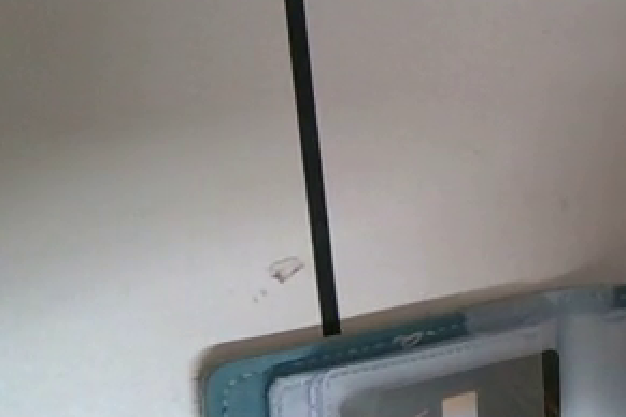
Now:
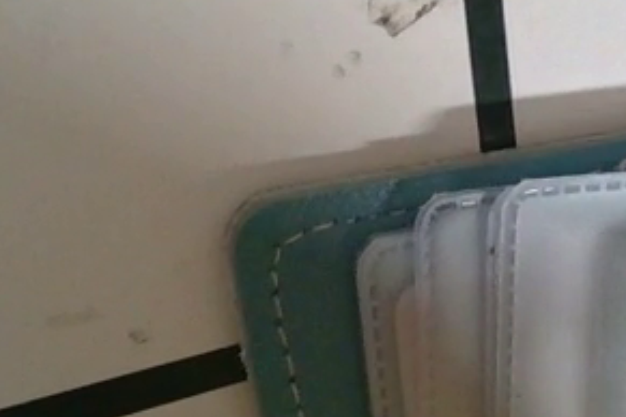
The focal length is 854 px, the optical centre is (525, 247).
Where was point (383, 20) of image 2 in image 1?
[276, 275]
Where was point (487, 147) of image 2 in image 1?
[326, 333]
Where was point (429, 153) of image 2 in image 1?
[298, 337]
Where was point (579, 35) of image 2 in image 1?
[371, 276]
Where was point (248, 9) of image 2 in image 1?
[216, 274]
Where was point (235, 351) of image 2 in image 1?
out of view
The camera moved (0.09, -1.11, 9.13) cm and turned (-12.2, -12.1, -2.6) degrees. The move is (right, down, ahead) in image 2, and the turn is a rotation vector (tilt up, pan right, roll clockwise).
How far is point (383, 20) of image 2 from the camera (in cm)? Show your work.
Same point in image 1: (276, 275)
Lens distortion: small
Corrected for the turn = (276, 275) rotated by (12.2, 12.1, 2.6) degrees = (464, 86)
Shift in x = 464 - 383 = 81 px
Pixels from centre = 464 - 525 = -61 px
Depth = (focal length · move right - pixels from centre · move ahead) / shift = (854 · 0.09 - (-61) · 9.13) / 81 = (76.86 - (-556.93)) / 81 = 633.79 / 81 = 7.8 cm
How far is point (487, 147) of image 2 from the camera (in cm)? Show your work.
Same point in image 1: (326, 333)
Lens distortion: small
Corrected for the turn = (326, 333) rotated by (12.2, 12.1, 2.6) degrees = (511, 145)
Shift in x = 511 - 487 = 24 px
Pixels from centre = 511 - 525 = -14 px
Depth = (focal length · move right - pixels from centre · move ahead) / shift = (854 · 0.09 - (-14) · 9.13) / 24 = (76.86 - (-127.82)) / 24 = 204.68 / 24 = 8.5 cm
